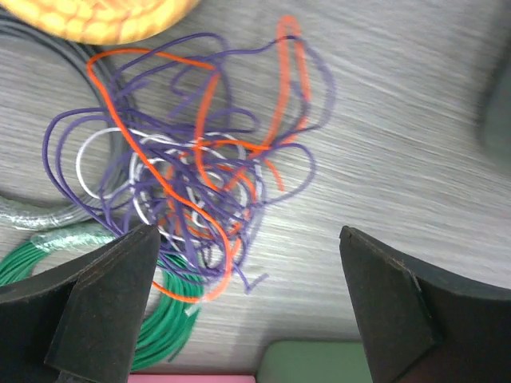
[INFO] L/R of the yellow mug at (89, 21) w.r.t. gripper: left
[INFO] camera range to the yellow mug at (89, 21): 14.2 centimetres
